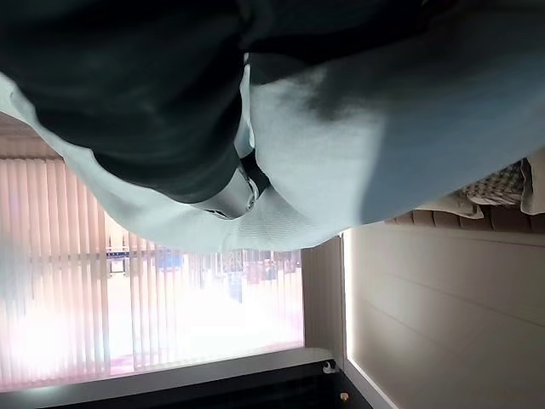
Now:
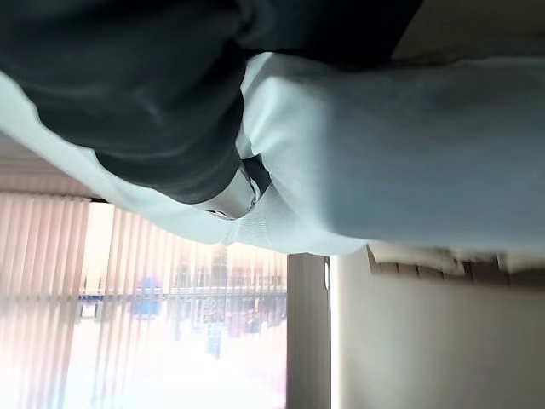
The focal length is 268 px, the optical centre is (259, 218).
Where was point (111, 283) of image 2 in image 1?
[133, 241]
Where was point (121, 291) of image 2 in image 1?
[144, 248]
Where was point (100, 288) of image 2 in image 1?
[125, 245]
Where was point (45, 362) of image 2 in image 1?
[86, 312]
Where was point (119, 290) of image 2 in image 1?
[142, 247]
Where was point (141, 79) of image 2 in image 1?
on the gripper
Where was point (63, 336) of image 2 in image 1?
[98, 289]
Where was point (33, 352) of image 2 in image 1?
[74, 304]
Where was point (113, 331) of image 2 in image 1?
[142, 283]
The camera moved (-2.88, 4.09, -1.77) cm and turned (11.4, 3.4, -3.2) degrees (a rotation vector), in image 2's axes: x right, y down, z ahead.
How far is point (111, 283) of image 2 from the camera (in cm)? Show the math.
Match in image 1: (133, 241)
Lens distortion: small
With the camera's turn undone = (133, 241) rotated by (-11.4, -3.4, 3.2) degrees = (105, 290)
Parallax in y = 290 - 283 = 7 px, too small to triangulate
Depth: about 179.1 cm
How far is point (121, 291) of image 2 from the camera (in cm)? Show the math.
Match in image 1: (144, 248)
Lens distortion: small
With the camera's turn undone = (144, 248) rotated by (-11.4, -3.4, 3.2) degrees = (116, 298)
Parallax in y = 298 - 291 = 7 px, too small to triangulate
Depth: about 179.9 cm
